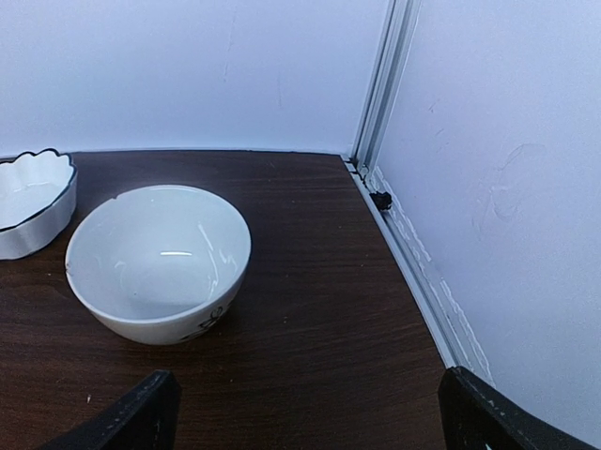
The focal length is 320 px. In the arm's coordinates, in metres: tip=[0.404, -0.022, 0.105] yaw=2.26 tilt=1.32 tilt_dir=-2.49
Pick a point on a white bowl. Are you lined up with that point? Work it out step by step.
White bowl: pixel (158, 262)
Where the gripper would land if it went straight down: (286, 449)
Gap right in the image: about -0.101 m
Gap up in the image: about 0.113 m
Image right, in the arm's axes = (cos(yaw), sin(yaw)) = (cos(2.26), sin(2.26)) = (-0.636, 0.772)
Image up, in the arm's axes = (-sin(yaw), cos(yaw)) = (-0.772, -0.636)
Move = gap right * image right + gap up * image up = -0.101 * (-0.636, 0.772) + 0.113 * (-0.772, -0.636) = (-0.023, -0.150) m
Goal = tip + move = (0.404, -0.022) + (-0.023, -0.150) = (0.381, -0.172) m
Length of the move = sqrt((-0.023)^2 + (-0.150)^2) = 0.152 m
Lined up (within 0.02 m)? 0.152 >= 0.02, so no
